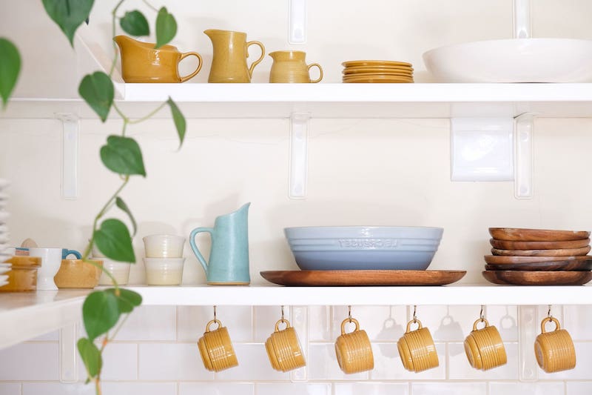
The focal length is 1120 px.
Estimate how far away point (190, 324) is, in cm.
218.7
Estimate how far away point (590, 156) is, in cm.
222.3
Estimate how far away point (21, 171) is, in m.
2.203
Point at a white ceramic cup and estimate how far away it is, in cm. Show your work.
Pixel: (47, 267)
Edge pixels: (46, 290), (47, 248)
Size in pixels = √((47 − 46)² + (290 − 248)²) = 42 px
Actual size ≈ 6.9 cm
Depth = focal length × actual size / size in pixels = 1120 × 6.9 / 42 = 184.0 cm
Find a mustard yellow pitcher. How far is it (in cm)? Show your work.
Pixel: (152, 61)
Edge pixels: (121, 55), (200, 69)
Size in pixels = √((200 − 121)² + (69 − 55)²) = 80 px
Actual size ≈ 14.4 cm
Depth = focal length × actual size / size in pixels = 1120 × 14.4 / 80 = 201.6 cm
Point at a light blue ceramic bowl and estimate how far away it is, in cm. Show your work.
Pixel: (364, 247)
Edge pixels: (290, 247), (438, 245)
Size in pixels = √((438 − 290)² + (247 − 245)²) = 148 px
Actual size ≈ 26.2 cm
Depth = focal length × actual size / size in pixels = 1120 × 26.2 / 148 = 198.3 cm
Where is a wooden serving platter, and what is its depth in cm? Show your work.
Pixel: (362, 278)
Edge pixels: (262, 276), (466, 272)
Size in pixels = √((466 − 262)² + (276 − 272)²) = 204 px
Actual size ≈ 35.6 cm
Depth = focal length × actual size / size in pixels = 1120 × 35.6 / 204 = 195.5 cm
